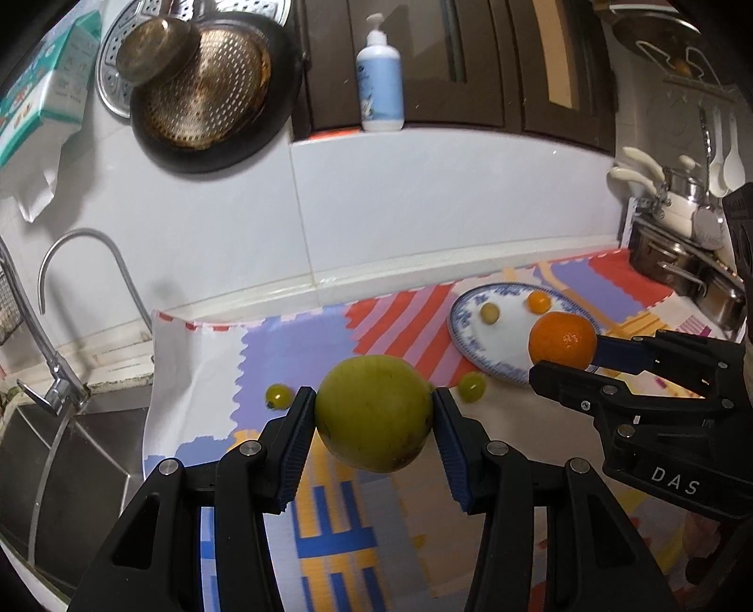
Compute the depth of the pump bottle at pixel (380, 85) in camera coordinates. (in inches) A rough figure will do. 11 inches
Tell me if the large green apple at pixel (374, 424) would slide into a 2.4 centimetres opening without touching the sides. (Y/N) N
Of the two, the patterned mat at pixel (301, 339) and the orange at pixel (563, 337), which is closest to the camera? the orange
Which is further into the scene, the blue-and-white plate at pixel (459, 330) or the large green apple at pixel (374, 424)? the blue-and-white plate
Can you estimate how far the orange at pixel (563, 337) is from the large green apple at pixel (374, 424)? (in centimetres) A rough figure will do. 10 centimetres
